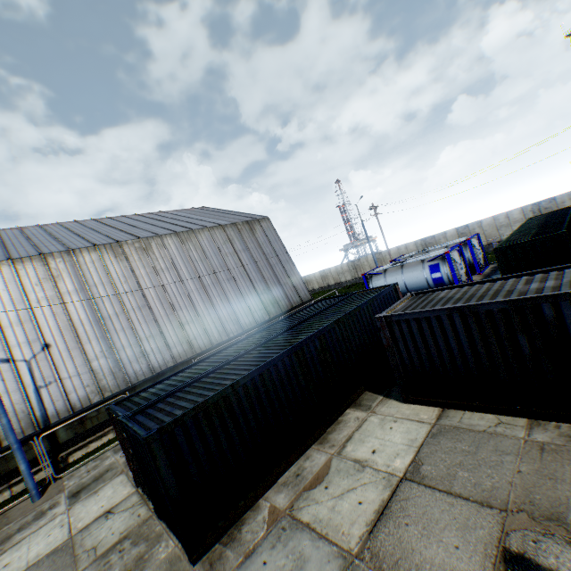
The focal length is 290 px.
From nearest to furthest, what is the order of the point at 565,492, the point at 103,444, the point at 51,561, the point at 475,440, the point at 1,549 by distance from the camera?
the point at 565,492 < the point at 475,440 < the point at 51,561 < the point at 1,549 < the point at 103,444

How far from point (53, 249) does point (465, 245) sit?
98.2 feet

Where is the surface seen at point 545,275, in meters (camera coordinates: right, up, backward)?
(7.01, 0.28, -7.69)

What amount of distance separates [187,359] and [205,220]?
46.2 feet

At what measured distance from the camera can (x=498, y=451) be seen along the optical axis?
633cm

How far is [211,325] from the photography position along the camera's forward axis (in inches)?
854

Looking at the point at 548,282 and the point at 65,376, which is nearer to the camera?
the point at 548,282

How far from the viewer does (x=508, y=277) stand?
27.6ft

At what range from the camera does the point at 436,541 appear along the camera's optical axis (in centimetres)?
499

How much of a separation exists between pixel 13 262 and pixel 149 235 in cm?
800

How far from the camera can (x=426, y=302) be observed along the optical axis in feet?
30.0

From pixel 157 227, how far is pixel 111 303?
938 cm

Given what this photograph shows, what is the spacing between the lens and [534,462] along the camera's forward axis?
18.9 ft

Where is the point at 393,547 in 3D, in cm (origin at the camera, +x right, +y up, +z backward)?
(195, -471, -514)

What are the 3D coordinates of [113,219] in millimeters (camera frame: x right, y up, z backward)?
(-17539, 6697, -29156)

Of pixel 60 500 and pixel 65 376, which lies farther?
pixel 65 376

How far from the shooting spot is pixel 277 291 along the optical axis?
26.6 metres

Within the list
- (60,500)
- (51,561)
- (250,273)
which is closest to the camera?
(51,561)

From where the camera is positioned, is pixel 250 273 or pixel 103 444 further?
pixel 250 273

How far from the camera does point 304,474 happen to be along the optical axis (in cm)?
773

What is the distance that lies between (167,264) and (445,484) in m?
20.8

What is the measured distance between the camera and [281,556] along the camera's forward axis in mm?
5707

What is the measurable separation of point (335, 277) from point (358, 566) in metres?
43.6
